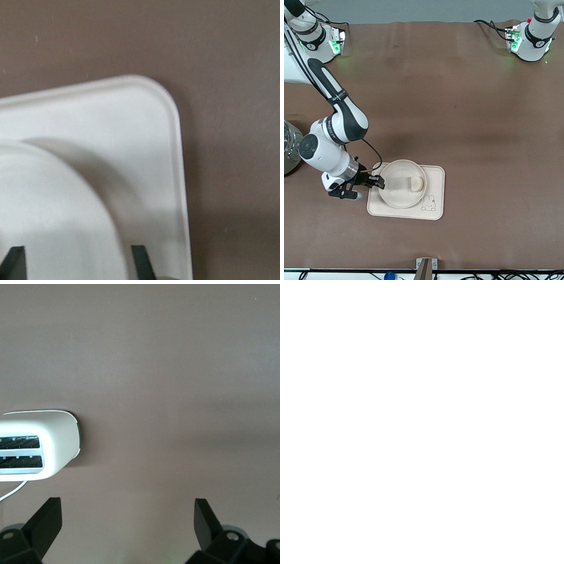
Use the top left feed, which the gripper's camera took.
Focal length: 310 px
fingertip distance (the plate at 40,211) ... 10 centimetres.
